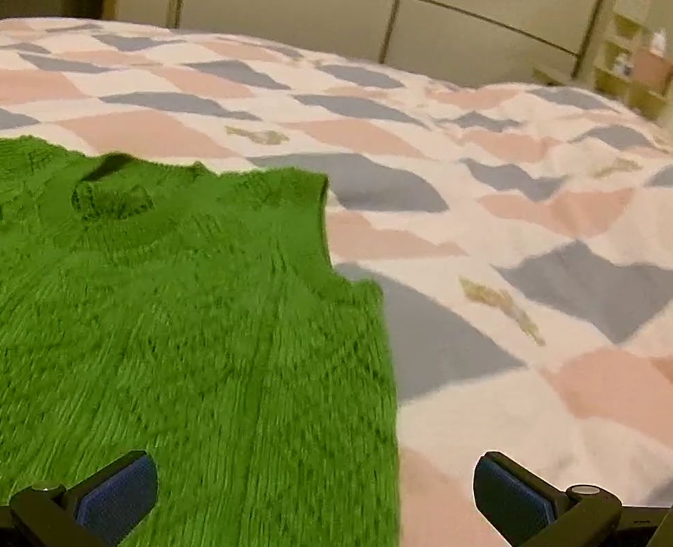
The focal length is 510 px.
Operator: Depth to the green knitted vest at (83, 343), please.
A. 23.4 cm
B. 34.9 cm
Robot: A
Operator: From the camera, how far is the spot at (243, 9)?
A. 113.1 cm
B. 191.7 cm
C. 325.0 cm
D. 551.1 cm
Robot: B
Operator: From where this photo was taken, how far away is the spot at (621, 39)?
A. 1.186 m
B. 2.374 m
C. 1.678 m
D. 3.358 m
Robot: C
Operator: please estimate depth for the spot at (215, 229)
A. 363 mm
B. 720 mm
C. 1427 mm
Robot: A
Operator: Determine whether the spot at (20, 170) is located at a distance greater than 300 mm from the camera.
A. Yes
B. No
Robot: A
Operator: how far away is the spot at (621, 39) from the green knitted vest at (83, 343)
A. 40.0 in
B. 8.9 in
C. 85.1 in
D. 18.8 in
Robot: C
